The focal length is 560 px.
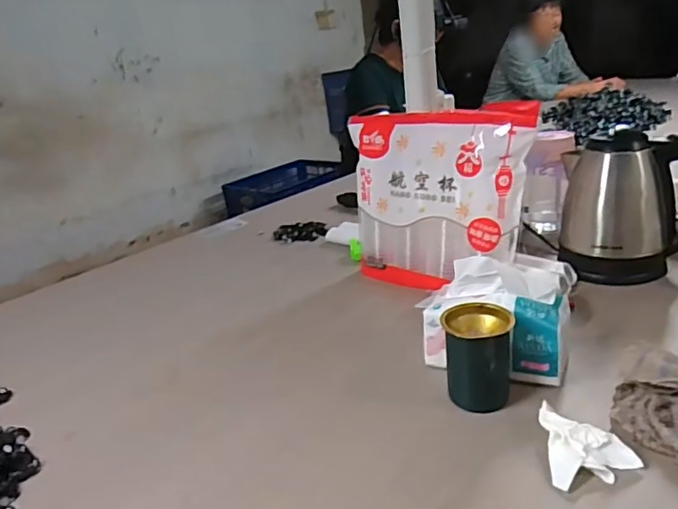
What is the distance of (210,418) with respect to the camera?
0.661 m

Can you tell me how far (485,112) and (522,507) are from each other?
524 mm

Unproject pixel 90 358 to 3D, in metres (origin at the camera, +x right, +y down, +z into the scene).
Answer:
(-0.383, 0.159, 0.862)

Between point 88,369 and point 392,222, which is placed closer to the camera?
point 88,369

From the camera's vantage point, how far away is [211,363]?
778 millimetres

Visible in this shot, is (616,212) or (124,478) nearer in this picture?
(124,478)

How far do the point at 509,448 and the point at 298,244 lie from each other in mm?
699

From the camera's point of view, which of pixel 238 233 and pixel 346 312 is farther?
pixel 238 233

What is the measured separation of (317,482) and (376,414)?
0.114 m

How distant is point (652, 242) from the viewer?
84.9 cm

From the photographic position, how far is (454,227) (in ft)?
2.846

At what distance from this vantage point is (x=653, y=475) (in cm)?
50.6

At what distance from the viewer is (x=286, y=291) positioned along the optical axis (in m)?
0.994

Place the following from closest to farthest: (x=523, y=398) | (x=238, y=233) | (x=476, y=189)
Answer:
(x=523, y=398), (x=476, y=189), (x=238, y=233)

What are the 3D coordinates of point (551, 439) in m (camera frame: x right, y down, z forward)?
(0.205, 0.178, 0.540)

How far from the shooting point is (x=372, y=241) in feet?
3.207

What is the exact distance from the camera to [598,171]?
849mm

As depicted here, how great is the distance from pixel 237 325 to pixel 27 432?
0.315m

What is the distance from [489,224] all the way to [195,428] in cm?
48.3

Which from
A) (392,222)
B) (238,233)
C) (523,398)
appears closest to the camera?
(523,398)

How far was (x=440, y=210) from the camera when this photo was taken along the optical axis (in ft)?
2.792

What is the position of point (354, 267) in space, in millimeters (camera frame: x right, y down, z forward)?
(29, 24, 1035)

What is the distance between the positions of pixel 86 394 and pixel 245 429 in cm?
27.8
